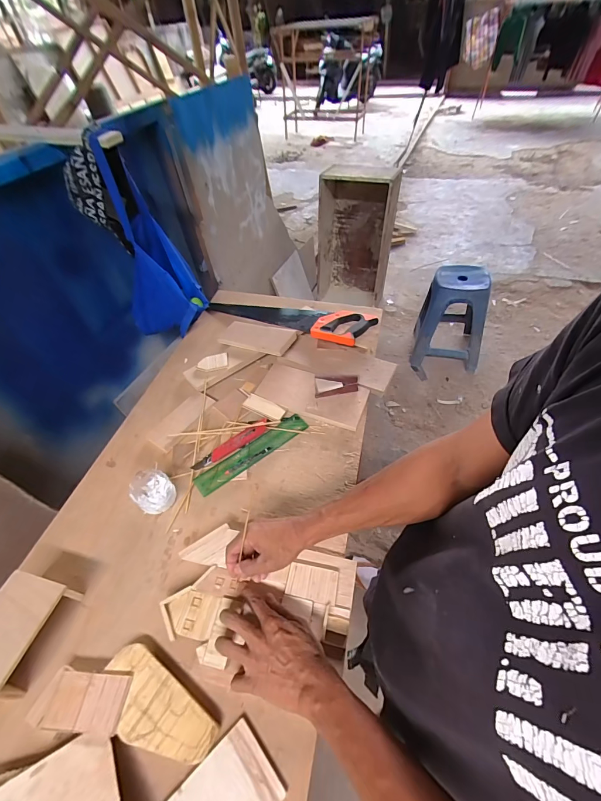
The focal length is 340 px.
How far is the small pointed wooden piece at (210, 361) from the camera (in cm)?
84.3
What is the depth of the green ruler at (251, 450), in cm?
70.1
